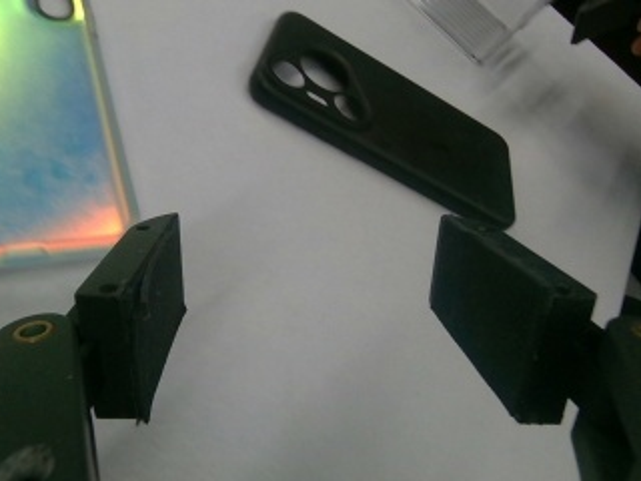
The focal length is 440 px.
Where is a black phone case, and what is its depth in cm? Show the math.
Pixel: (375, 115)
Opposite edges: (265, 51), (512, 189)
Span in the image = sqrt((512 - 265)^2 + (189 - 51)^2) = 283 px
True span ≈ 16.0 cm
Distance from the camera = focal length * true span / span in the image = 440 * 16.0 / 283 = 24.9 cm
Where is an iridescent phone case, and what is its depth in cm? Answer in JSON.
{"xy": [1, 191], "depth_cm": 14.5}
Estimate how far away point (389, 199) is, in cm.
21.9
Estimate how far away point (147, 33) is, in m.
0.205
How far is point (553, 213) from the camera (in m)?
0.275
